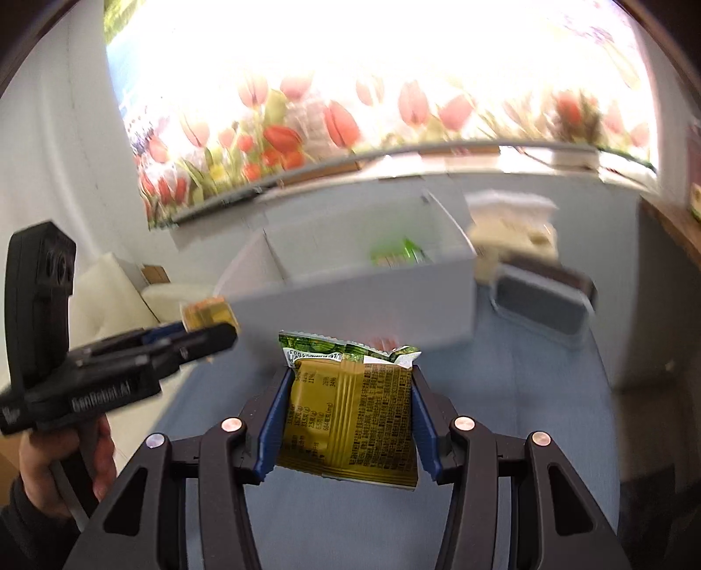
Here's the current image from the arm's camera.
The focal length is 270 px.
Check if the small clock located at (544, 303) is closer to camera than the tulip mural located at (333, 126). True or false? true
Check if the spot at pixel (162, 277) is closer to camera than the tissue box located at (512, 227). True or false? false
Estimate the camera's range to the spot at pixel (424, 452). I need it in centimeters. around 7.4cm
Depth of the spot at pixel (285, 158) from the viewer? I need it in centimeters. around 51.0cm
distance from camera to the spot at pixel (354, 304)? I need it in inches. around 10.7in
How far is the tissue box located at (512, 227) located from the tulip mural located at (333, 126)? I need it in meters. around 0.374m
